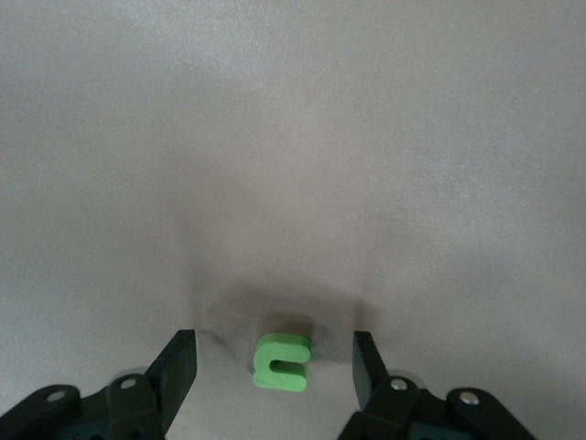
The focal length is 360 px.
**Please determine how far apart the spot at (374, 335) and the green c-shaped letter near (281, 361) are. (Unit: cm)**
~4.3 centimeters

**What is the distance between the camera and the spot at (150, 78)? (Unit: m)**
~0.135 meters

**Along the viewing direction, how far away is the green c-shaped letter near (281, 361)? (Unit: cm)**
~15.6 centimeters

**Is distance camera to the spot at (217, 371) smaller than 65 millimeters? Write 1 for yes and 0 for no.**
0

